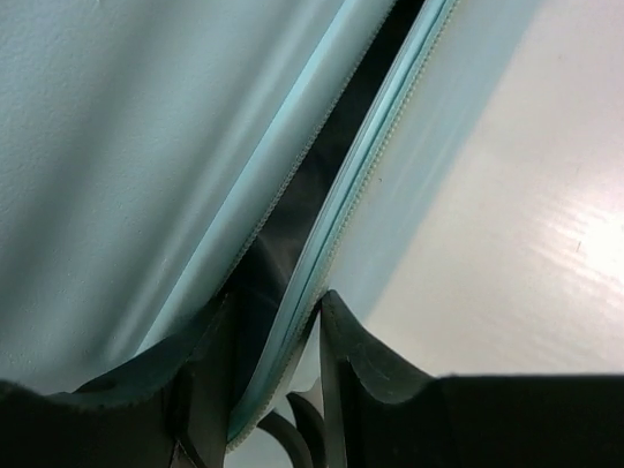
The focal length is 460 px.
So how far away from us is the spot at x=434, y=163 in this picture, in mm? 236
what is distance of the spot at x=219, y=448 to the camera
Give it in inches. 4.2
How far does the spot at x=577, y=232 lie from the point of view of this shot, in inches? 8.2
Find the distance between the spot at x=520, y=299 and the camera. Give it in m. 0.211
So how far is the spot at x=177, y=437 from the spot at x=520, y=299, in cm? 18.2
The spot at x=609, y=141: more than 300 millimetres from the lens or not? no
